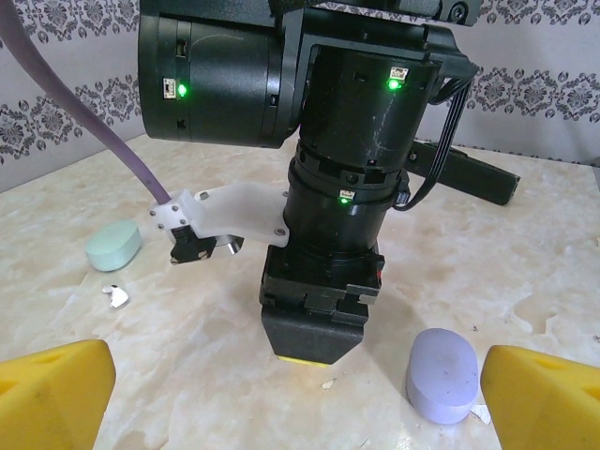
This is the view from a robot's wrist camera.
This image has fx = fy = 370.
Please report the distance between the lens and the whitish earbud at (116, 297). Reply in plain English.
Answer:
311 millimeters, roughly.
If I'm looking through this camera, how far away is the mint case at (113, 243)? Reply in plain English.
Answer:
349 millimeters from the camera.
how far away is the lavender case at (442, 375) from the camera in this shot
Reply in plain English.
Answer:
The lavender case at (442, 375) sits about 222 millimeters away.
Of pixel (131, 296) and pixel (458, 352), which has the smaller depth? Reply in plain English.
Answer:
Pixel (458, 352), it seems.
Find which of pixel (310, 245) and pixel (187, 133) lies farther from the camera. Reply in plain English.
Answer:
Pixel (310, 245) is further away.
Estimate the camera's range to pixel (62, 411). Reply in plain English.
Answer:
Its depth is about 74 millimeters.
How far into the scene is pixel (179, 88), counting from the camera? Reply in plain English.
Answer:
138 millimeters from the camera.
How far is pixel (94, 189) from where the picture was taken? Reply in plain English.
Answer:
Somewhere near 494 millimeters.
